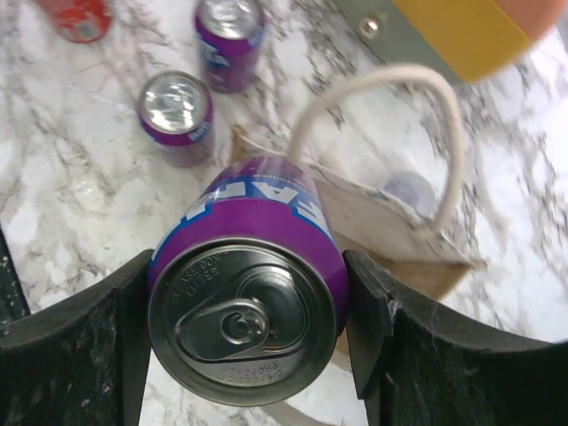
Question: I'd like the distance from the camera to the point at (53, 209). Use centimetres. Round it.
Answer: Estimated at 40 centimetres.

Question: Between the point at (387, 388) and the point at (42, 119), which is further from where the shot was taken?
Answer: That's the point at (42, 119).

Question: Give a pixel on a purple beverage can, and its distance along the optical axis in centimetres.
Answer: (246, 267), 11 centimetres

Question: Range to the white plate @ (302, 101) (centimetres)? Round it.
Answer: The camera can't see the white plate from here.

